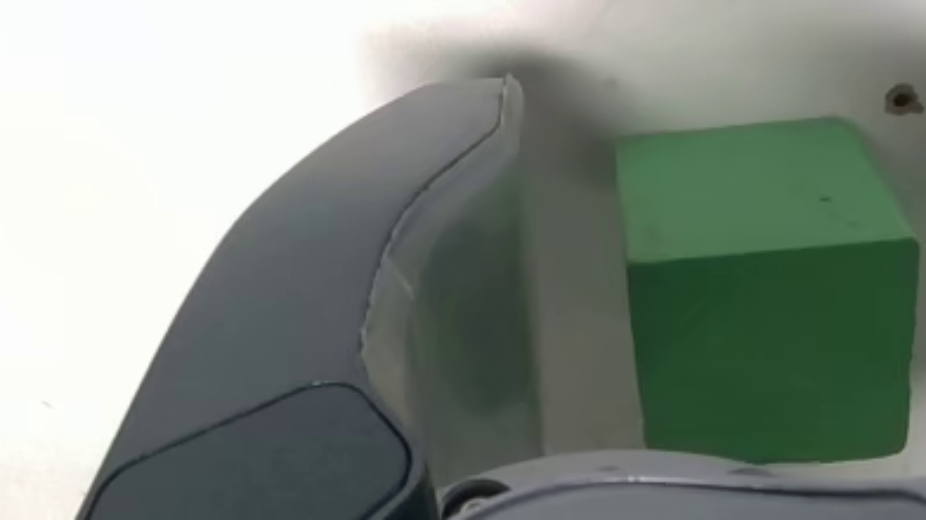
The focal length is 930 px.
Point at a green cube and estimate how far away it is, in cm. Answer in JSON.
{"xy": [771, 244], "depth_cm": 12.8}
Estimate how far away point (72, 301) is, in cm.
18.6
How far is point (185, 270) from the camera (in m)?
0.181
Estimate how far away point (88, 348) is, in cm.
19.2
